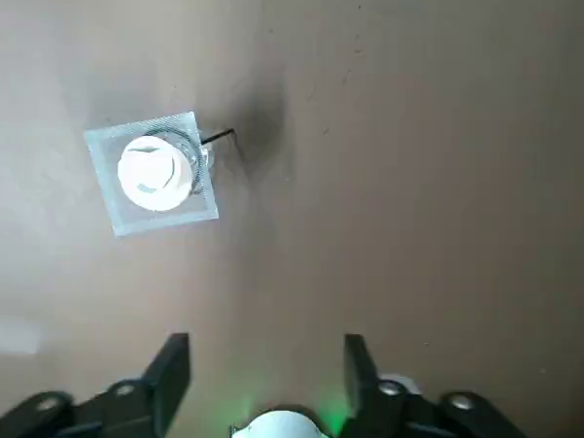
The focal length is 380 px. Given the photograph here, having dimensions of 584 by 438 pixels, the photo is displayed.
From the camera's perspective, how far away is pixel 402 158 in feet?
1.841

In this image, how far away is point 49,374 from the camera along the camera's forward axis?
662mm

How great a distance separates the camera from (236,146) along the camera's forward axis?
552mm

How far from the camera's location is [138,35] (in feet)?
1.662

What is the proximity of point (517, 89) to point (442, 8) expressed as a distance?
0.522 feet

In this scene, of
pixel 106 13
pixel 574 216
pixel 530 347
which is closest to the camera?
pixel 106 13

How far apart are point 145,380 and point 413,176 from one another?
524 mm

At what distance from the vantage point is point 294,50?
1.689 feet

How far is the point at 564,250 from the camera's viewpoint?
609 millimetres

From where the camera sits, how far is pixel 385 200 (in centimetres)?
57.9

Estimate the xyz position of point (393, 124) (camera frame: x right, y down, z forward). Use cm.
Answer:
(14.7, -13.7, 54.7)

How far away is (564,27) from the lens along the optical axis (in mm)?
512

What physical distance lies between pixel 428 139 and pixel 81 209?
0.537m

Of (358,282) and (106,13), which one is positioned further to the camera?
(358,282)

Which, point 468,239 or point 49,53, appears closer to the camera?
point 49,53

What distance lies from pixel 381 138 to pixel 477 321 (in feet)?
1.187

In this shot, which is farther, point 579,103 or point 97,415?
point 579,103

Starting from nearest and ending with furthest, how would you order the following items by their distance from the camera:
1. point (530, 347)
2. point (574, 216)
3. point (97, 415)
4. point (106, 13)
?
point (97, 415) → point (106, 13) → point (574, 216) → point (530, 347)

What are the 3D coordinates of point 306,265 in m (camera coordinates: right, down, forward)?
(0.023, 0.075, 0.609)

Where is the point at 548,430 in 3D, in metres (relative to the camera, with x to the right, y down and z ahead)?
(0.486, 0.402, 0.716)

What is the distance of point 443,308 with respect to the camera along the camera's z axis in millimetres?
636

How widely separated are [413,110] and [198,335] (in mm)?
500

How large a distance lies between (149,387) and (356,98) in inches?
19.63
